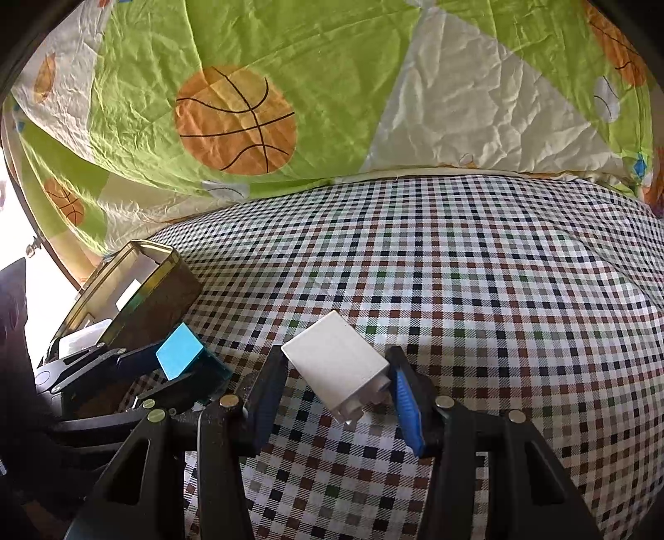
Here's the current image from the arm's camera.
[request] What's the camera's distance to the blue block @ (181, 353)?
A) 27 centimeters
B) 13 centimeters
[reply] B
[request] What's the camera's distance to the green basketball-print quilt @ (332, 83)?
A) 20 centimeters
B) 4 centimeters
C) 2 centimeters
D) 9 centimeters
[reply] A
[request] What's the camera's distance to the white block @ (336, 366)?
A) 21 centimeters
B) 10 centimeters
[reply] B
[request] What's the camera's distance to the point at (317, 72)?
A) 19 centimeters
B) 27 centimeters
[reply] A
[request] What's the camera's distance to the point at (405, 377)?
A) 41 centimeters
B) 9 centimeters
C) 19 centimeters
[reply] B
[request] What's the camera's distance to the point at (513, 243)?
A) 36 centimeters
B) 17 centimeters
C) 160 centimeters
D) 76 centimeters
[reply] B
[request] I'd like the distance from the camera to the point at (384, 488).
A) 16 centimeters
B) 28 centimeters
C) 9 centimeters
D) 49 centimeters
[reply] C
